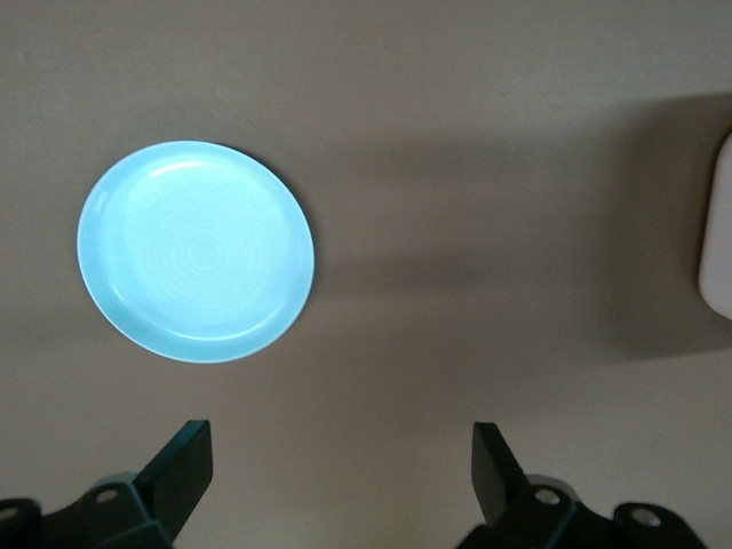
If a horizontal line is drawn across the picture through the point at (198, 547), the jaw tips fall above it.
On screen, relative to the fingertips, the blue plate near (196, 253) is higher.
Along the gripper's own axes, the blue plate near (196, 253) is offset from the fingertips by 13.7 cm left, 6.6 cm up and 21.6 cm forward.
